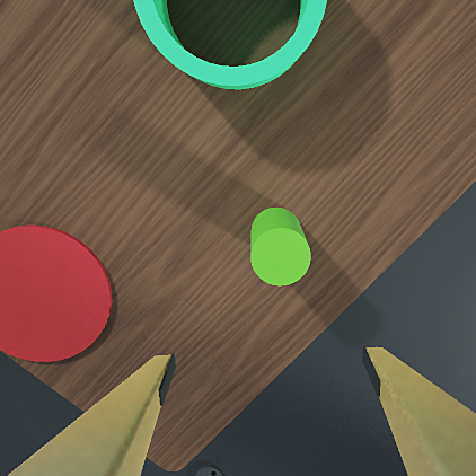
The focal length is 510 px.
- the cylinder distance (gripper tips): 4.2 inches
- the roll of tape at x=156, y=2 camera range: 9.8 inches
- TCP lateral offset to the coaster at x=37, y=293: left by 5.7 inches
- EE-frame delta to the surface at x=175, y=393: left by 2.5 inches / down by 4.3 inches / forward by 6.5 inches
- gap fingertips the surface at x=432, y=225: 7.8 inches
